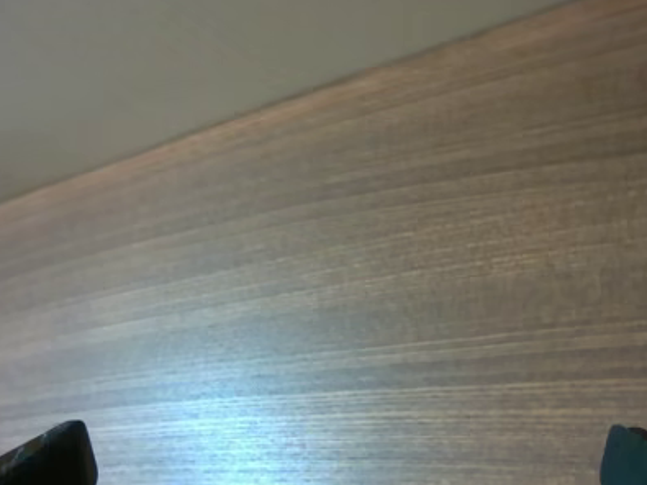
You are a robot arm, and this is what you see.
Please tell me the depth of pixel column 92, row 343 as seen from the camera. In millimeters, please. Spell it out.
Four hundred twenty-seven millimetres.

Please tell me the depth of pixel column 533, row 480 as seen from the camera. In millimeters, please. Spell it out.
Two hundred forty-two millimetres.

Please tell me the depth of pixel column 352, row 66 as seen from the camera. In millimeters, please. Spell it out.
Three hundred ninety-four millimetres.

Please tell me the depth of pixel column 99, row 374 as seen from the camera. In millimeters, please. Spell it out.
Four hundred ten millimetres.

